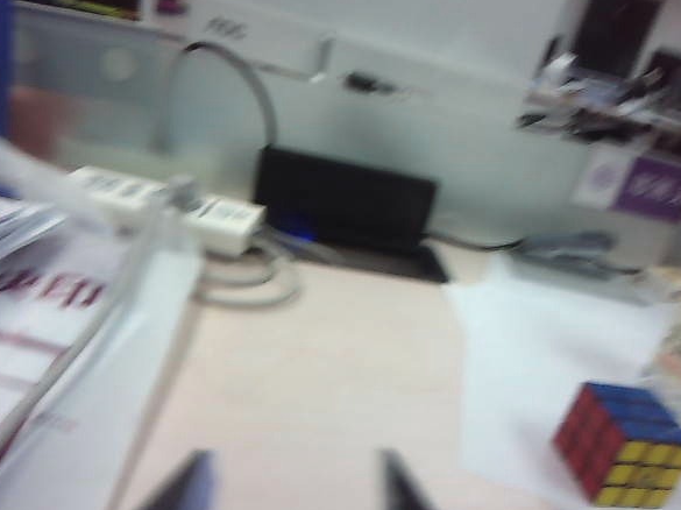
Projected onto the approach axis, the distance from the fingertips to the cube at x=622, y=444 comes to one hundred seventy millimetres.
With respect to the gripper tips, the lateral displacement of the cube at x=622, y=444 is one hundred eighty-one millimetres right.
